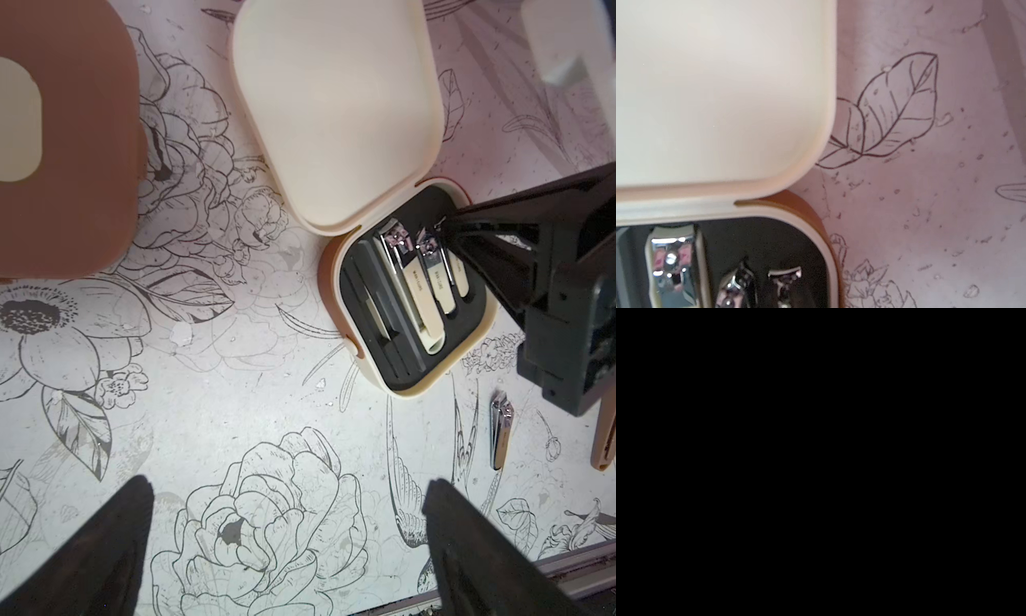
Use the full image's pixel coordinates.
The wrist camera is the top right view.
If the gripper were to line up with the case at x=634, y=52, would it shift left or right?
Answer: Left.
